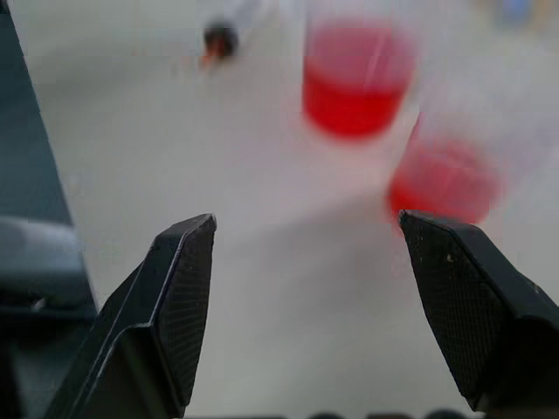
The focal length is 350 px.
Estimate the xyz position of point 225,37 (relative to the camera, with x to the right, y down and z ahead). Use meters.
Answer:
(-0.045, -0.161, 0.321)

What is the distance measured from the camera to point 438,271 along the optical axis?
78 millimetres

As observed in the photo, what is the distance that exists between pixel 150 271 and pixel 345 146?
0.23 meters

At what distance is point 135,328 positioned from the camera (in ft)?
0.18

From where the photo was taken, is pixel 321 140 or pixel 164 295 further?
pixel 321 140

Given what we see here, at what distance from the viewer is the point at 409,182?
0.698 ft

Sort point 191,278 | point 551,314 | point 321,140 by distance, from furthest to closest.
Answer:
1. point 321,140
2. point 191,278
3. point 551,314

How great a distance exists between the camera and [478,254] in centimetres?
6.7

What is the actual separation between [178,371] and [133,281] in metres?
0.02

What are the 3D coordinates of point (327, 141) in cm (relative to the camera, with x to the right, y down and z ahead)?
(4.3, -5.3, 27.4)

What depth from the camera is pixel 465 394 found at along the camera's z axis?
0.07 m

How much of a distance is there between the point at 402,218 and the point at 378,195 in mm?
144

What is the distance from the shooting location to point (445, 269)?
2.98 inches

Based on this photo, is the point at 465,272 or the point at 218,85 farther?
the point at 218,85

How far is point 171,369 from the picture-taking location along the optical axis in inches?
2.46

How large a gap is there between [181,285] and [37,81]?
0.35 meters

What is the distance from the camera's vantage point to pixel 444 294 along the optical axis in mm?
76

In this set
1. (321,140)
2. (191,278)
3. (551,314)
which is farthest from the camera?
(321,140)

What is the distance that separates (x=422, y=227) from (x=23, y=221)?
0.48 m

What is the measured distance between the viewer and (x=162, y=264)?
67mm

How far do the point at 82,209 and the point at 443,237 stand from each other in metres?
0.24

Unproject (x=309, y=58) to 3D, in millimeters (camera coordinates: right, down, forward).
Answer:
(26, -111, 253)
